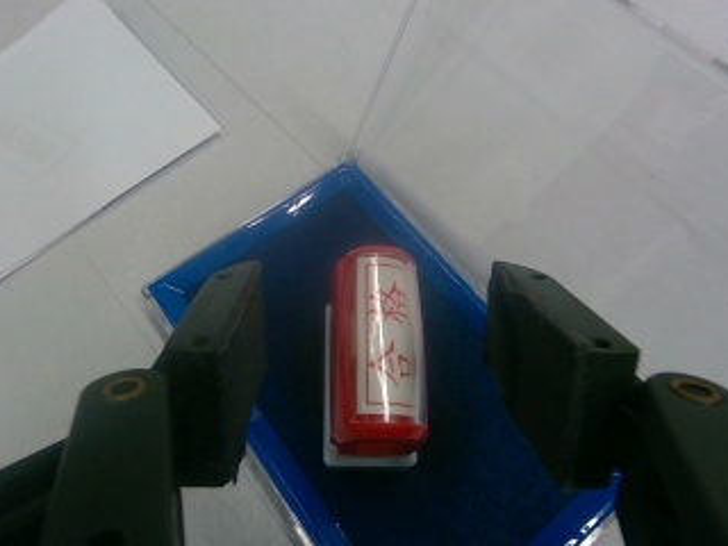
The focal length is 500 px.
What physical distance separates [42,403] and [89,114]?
0.12 meters

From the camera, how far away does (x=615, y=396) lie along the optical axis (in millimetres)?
72

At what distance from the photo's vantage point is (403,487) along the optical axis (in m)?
0.14

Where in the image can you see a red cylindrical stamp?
(376, 346)

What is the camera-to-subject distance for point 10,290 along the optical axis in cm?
16.7

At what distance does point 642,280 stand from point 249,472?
0.489ft

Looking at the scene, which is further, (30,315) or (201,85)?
(201,85)

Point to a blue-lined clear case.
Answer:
(305, 240)

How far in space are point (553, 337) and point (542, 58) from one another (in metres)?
0.19

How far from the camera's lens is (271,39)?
0.735ft

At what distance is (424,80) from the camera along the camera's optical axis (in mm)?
217

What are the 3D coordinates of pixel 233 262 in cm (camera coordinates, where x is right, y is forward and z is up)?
(-4.3, 16.0, 0.3)

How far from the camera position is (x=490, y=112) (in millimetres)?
211

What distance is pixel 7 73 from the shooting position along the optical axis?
8.11 inches

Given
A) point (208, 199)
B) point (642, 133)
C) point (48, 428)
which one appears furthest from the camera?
point (642, 133)

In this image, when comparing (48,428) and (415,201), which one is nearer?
(48,428)

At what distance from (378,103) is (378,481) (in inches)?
5.87

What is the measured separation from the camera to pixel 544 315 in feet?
0.27

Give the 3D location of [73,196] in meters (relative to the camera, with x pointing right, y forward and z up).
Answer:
(-0.112, 0.183, 0.029)
